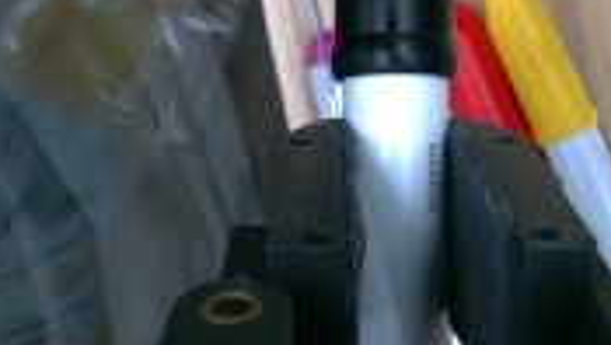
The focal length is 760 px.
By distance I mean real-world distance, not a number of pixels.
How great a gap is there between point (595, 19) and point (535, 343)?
0.146 meters

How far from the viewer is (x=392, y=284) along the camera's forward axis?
9.8 cm

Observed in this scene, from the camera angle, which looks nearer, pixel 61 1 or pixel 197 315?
pixel 197 315

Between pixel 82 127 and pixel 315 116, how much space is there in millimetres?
86

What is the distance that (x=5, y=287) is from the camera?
0.239 m

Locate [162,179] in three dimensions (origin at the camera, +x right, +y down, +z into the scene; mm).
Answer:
(-48, 2, 256)

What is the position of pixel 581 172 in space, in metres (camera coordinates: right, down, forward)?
(0.070, 0.000, 0.190)

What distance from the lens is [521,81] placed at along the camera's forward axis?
19.4 centimetres

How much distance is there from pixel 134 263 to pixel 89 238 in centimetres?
1.7

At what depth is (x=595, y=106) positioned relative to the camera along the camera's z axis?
202 millimetres

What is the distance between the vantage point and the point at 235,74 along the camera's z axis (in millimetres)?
240

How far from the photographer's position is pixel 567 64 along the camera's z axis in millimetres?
193

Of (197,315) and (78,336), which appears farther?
(78,336)

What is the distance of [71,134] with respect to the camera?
25.4 cm

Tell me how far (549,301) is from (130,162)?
0.651 feet

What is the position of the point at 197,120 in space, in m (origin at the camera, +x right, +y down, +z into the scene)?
(-0.036, -0.018, 0.254)

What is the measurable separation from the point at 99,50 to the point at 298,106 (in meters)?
0.081

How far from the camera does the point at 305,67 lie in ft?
0.710

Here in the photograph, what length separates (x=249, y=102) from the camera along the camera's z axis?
0.786ft

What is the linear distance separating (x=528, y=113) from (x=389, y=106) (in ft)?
0.345
